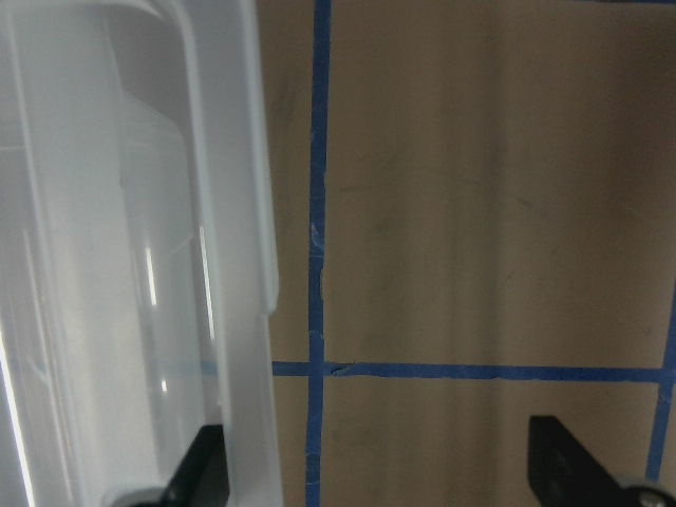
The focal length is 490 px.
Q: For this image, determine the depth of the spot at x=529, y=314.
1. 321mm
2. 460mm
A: 1
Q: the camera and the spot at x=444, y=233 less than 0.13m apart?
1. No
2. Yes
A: 1
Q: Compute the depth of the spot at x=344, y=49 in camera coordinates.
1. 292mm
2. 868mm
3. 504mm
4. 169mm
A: 1
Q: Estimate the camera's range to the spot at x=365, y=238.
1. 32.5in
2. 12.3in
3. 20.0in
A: 2
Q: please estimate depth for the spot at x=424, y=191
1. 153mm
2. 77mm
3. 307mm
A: 3
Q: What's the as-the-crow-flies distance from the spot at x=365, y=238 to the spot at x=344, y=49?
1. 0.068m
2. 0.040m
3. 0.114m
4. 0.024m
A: 3
